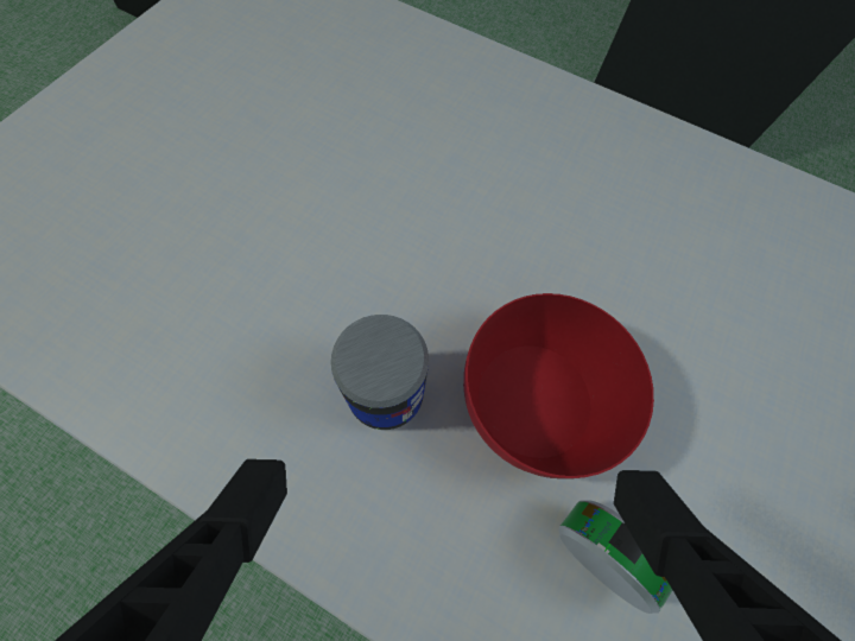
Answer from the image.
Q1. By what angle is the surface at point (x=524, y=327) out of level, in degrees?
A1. 69 deg

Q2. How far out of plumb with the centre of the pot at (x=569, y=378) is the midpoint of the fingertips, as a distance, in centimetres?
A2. 14.7 cm

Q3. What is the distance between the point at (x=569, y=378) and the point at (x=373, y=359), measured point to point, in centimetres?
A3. 21.7 cm

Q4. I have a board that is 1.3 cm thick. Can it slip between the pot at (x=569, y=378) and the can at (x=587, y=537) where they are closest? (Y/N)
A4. Y

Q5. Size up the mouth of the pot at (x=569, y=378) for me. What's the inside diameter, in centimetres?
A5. 15.2 cm

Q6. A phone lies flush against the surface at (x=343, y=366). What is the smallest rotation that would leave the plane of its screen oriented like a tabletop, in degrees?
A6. 0 deg

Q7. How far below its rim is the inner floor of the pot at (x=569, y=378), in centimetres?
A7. 7.7 cm

